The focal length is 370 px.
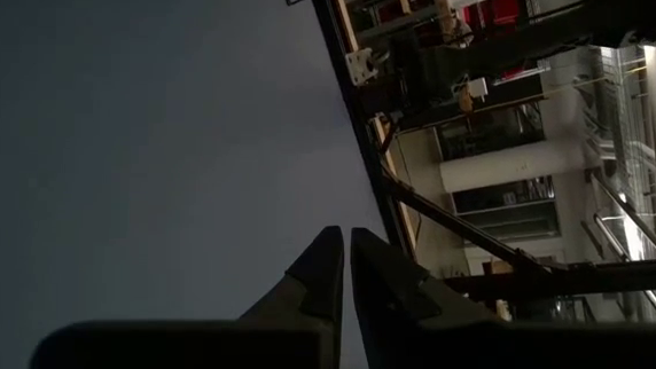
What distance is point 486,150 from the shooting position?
461.3cm

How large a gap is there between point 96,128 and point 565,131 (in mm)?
5084

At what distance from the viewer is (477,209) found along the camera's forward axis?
4768 mm

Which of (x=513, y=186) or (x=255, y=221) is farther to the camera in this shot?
(x=513, y=186)

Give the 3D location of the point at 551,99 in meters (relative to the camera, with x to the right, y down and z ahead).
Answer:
(2.568, -0.987, 4.324)

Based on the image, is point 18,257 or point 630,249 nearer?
point 18,257

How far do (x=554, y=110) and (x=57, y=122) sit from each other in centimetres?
506.0

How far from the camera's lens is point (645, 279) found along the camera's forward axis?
55.4 centimetres

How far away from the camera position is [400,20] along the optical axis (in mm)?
2472

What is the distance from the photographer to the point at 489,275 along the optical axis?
25.16 inches

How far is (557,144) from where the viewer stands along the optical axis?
438.6 centimetres

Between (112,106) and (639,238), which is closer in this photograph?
(112,106)

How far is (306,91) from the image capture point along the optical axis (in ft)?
1.544

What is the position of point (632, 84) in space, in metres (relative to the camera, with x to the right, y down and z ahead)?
(3.107, -1.027, 3.848)

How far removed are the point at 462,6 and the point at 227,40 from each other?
2.365 meters

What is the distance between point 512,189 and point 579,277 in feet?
14.480

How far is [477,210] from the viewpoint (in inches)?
187.93

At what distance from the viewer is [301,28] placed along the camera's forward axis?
19.41 inches

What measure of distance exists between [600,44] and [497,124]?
4.423 m

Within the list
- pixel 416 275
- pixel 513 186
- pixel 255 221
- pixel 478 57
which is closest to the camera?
pixel 416 275

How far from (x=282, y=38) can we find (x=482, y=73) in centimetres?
28.5

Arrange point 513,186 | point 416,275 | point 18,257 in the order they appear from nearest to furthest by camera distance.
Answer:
point 416,275 → point 18,257 → point 513,186

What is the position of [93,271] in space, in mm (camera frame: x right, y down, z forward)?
(-120, 44, 185)
